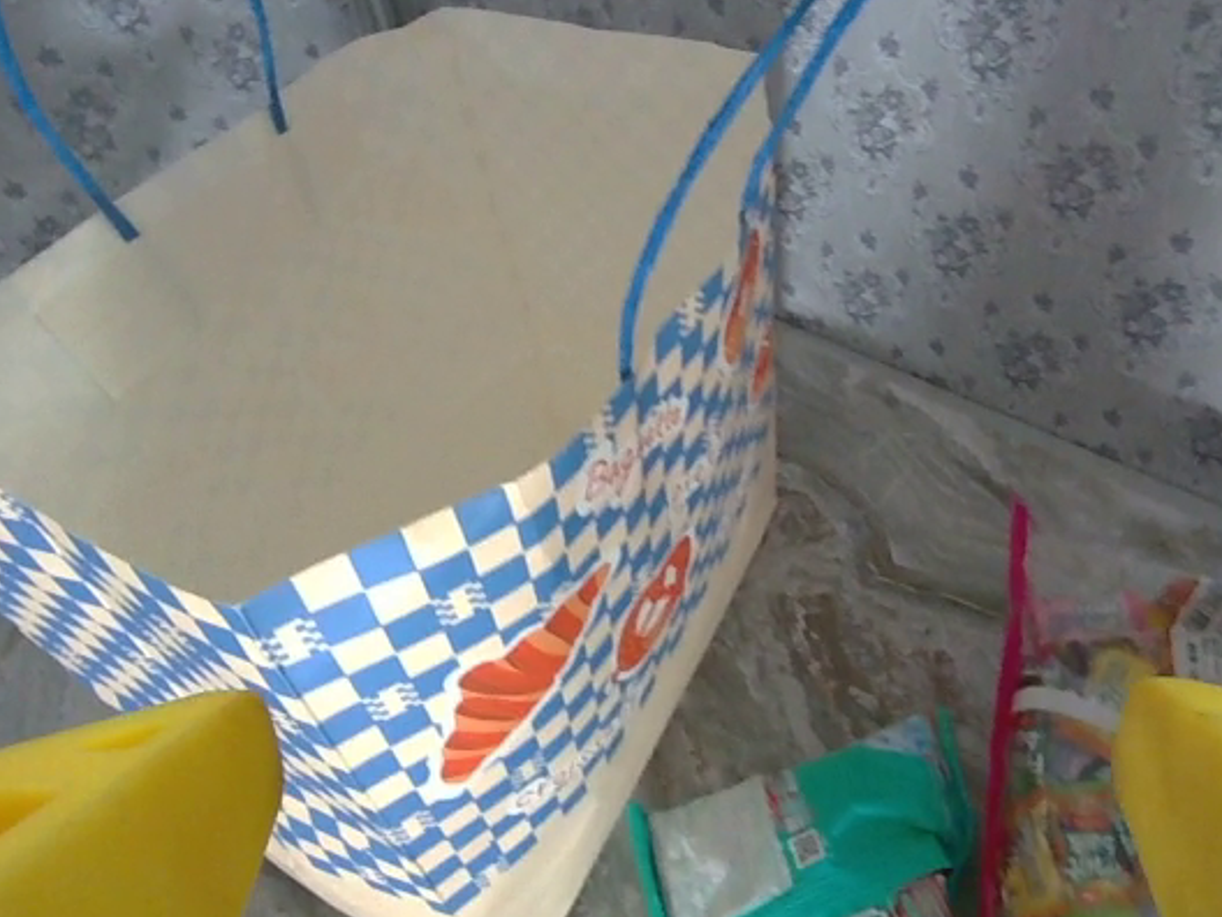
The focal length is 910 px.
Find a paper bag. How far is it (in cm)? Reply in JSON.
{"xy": [343, 339], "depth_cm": 40.4}
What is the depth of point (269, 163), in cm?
34.3
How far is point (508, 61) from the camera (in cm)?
39.3
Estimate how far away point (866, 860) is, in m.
0.347
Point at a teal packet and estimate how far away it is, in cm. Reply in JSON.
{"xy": [841, 848], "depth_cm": 35.0}
